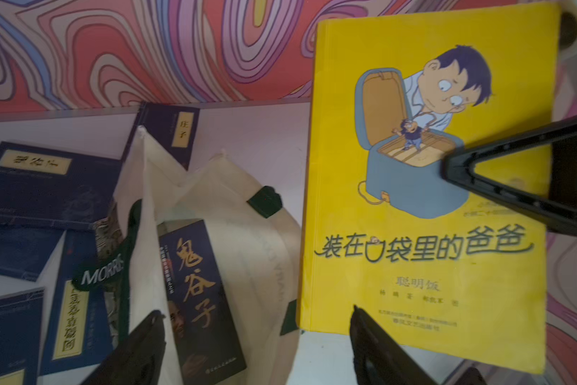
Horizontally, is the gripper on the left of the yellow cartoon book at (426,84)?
yep
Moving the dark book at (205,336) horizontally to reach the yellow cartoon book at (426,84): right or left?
right
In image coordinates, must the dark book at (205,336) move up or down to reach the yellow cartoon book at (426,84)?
up
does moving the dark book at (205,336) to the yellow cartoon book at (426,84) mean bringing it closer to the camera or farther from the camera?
closer
